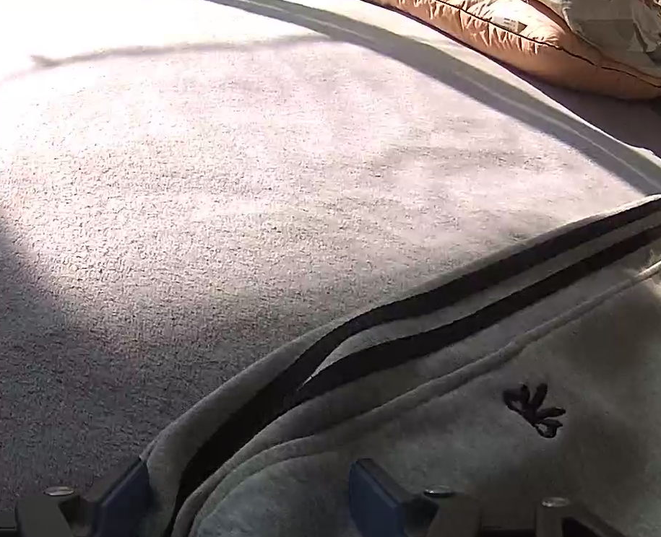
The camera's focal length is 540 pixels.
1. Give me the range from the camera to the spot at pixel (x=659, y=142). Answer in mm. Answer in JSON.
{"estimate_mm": 672}
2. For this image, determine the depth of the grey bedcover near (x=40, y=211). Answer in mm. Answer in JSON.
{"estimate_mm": 262}
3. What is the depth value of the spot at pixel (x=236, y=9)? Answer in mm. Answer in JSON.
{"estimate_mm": 728}
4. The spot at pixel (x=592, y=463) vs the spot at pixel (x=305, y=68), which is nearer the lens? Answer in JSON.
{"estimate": "spot at pixel (x=592, y=463)"}
